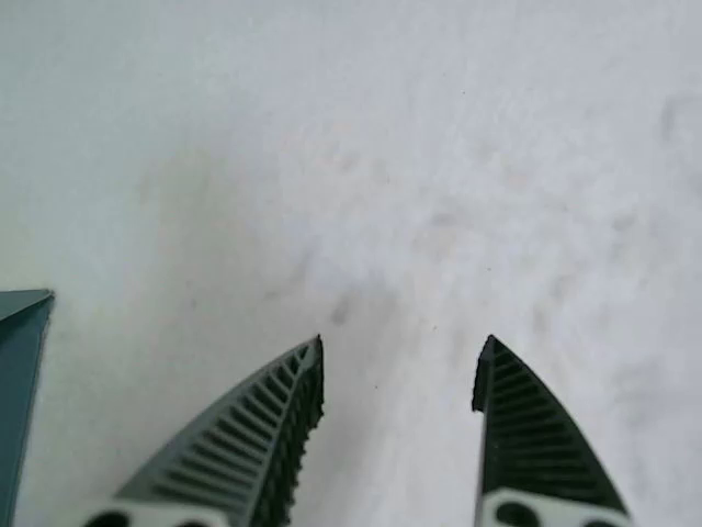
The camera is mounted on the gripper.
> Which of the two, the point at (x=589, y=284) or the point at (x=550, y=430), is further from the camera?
The point at (x=589, y=284), it's more distant.
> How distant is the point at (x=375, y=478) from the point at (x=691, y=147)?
About 14.0 cm, straight-line.
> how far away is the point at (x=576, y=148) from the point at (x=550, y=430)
roughly 10.3 cm
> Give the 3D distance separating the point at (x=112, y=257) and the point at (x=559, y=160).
About 15.5 cm.
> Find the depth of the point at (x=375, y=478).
14.5 cm, roughly.
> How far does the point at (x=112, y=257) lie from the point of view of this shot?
Maybe 17.7 cm.
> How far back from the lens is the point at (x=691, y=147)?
Roughly 15.5 cm.
